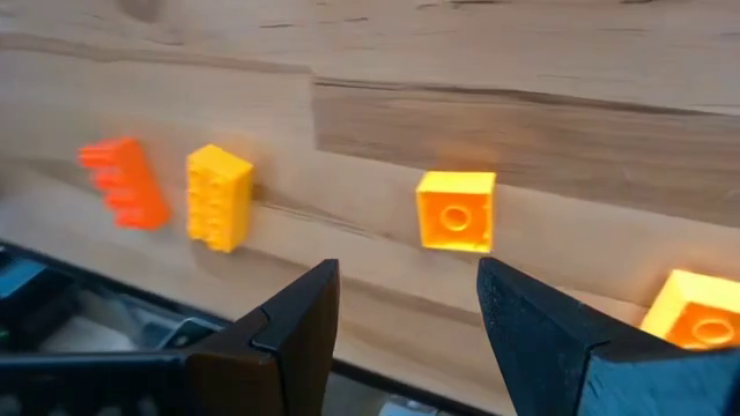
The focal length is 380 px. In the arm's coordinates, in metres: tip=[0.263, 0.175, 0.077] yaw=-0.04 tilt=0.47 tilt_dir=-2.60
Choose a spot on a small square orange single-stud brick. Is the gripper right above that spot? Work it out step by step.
Small square orange single-stud brick: pixel (457, 210)
Where the gripper would land: (475, 149)
Gap right in the image ≈ -0.001 m
Gap up in the image ≈ -0.021 m
Image right, in the arm's axes = (cos(yaw), sin(yaw)) = (cos(-0.04), sin(-0.04)) = (0.999, -0.040)
Image up, in the arm's axes = (-sin(yaw), cos(yaw)) = (0.040, 0.999)
Move = gap right · image right + gap up · image up = -0.001 · (0.999, -0.040) + (-0.021) · (0.040, 0.999) = (-0.002, -0.021) m
Goal = tip + move = (0.263, 0.175) + (-0.002, -0.021) = (0.261, 0.154) m
Length of the move = √((-0.002)² + (-0.021)²) = 0.021 m
Lined up (within 0.02 m)? 0.021 ≥ 0.02, so no
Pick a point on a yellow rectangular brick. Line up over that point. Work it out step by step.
Yellow rectangular brick: pixel (217, 197)
Where the gripper would land: (475, 149)
Gap right in the image ≈ -0.140 m
Gap up in the image ≈ -0.045 m
Image right, in the arm's axes = (cos(yaw), sin(yaw)) = (cos(-0.04), sin(-0.04)) = (0.999, -0.040)
Image up, in the arm's axes = (-sin(yaw), cos(yaw)) = (0.040, 0.999)
Move = gap right · image right + gap up · image up = -0.140 · (0.999, -0.040) + (-0.045) · (0.040, 0.999) = (-0.142, -0.039) m
Goal = tip + move = (0.263, 0.175) + (-0.142, -0.039) = (0.121, 0.136) m
Length of the move = √((-0.142)² + (-0.039)²) = 0.147 m
Lined up already (within 0.02 m)? 0.147 ≥ 0.02, so no
